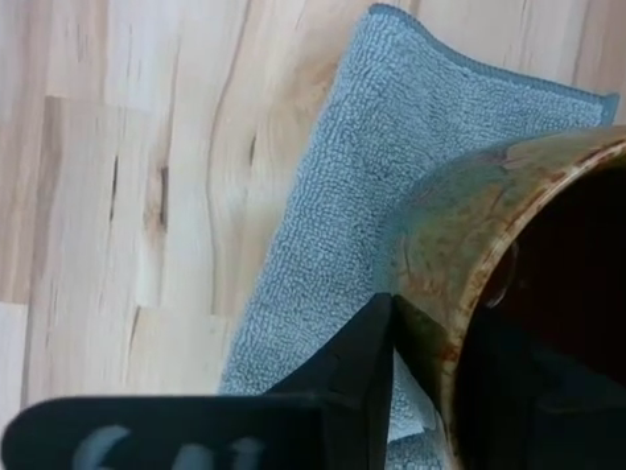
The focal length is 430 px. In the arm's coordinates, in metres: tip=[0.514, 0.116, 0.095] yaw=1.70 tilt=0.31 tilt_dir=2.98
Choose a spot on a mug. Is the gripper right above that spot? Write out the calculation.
Mug: at (609, 231)
Spot straight below the gripper: (417, 310)
Gap right in the image ≈ 0.074 m
Gap up in the image ≈ 0.019 m
Image right, in the arm's axes = (cos(yaw), sin(yaw)) = (cos(1.70), sin(1.70)) = (-0.129, 0.992)
Image up, in the arm's axes = (-sin(yaw), cos(yaw)) = (-0.992, -0.129)
Move = gap right · image right + gap up · image up = 0.074 · (-0.129, 0.992) + 0.019 · (-0.992, -0.129) = (-0.028, 0.071) m
Goal = tip + move = (0.514, 0.116) + (-0.028, 0.071) = (0.486, 0.187) m
Length of the move = √((-0.028)² + 0.071²) = 0.076 m
Lined up (within 0.02 m)? 0.076 ≥ 0.02, so no
